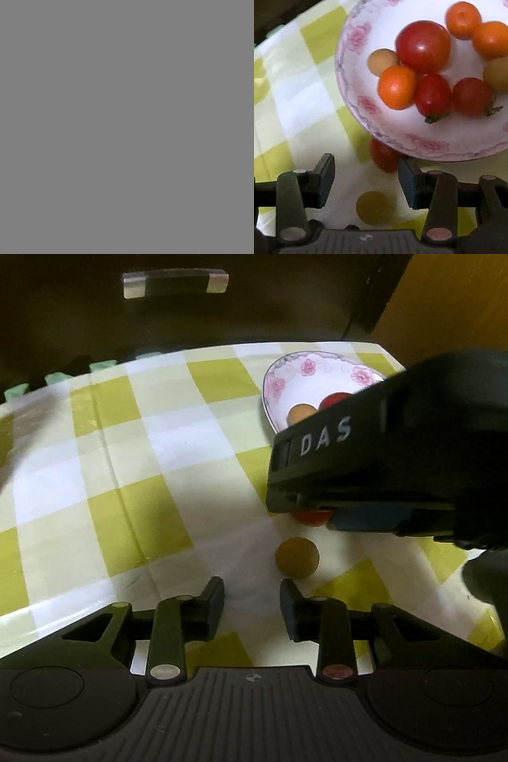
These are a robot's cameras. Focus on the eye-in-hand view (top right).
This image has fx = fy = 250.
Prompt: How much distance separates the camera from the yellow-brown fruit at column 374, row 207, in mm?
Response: 182 mm.

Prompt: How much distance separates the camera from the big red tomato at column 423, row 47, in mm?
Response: 175 mm.

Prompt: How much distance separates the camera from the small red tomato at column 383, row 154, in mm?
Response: 174 mm.

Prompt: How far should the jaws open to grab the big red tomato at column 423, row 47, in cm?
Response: It measures about 4.2 cm.

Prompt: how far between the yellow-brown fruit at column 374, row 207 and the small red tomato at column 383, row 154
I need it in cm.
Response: Somewhere around 4.5 cm.

